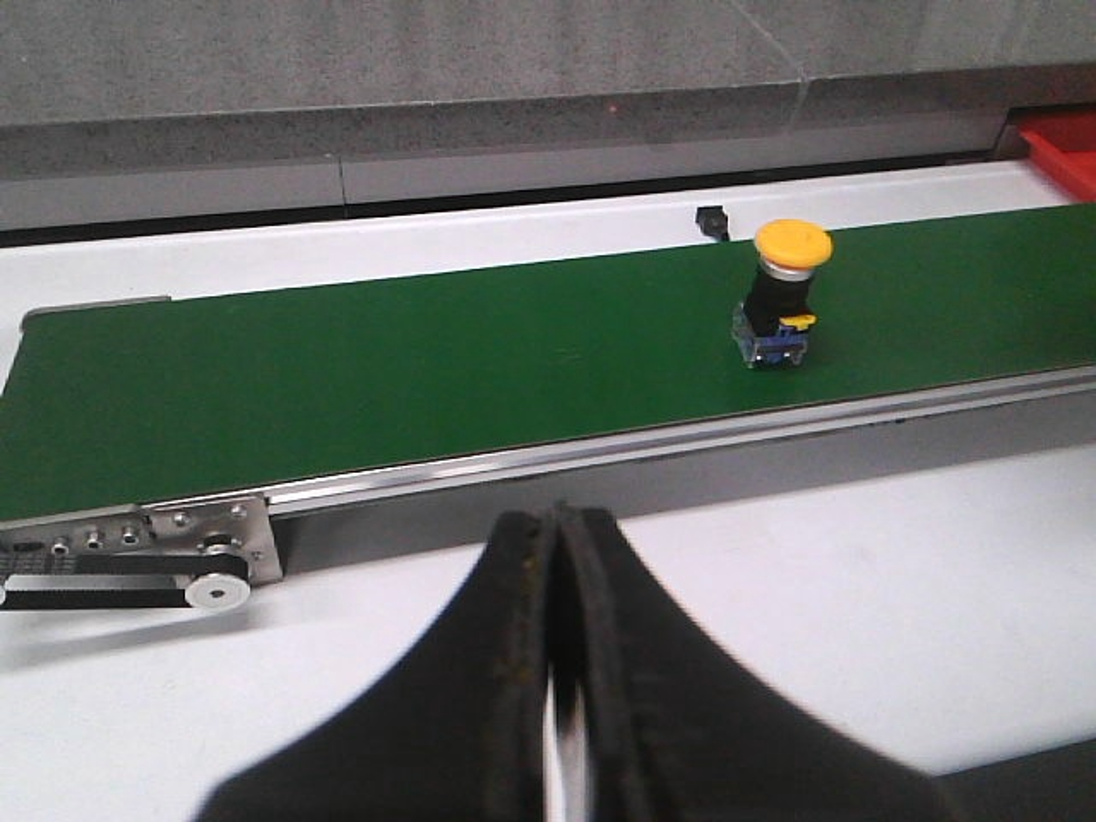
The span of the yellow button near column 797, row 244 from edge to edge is 3.6 centimetres.
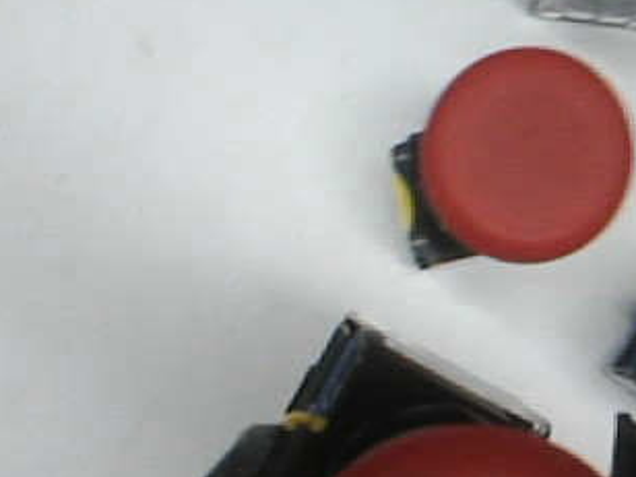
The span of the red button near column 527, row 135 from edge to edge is 3.6 centimetres.
